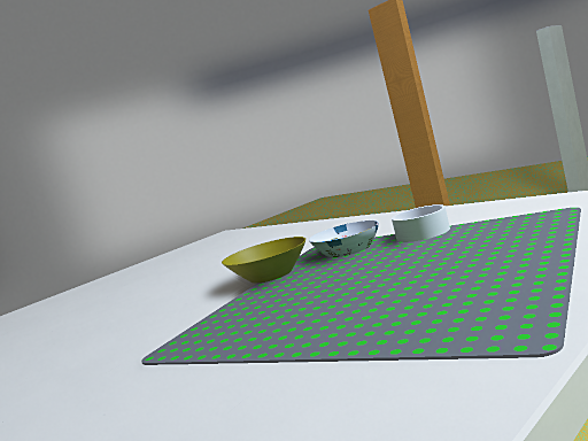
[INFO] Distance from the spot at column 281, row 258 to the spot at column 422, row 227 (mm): 140 mm
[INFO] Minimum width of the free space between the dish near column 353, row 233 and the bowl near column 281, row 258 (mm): 8 mm
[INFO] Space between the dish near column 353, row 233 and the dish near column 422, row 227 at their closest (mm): 14 mm
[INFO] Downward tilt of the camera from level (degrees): 8 degrees
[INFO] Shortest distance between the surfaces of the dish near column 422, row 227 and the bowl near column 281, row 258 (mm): 90 mm
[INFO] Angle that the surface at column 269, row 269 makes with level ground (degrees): 49 degrees
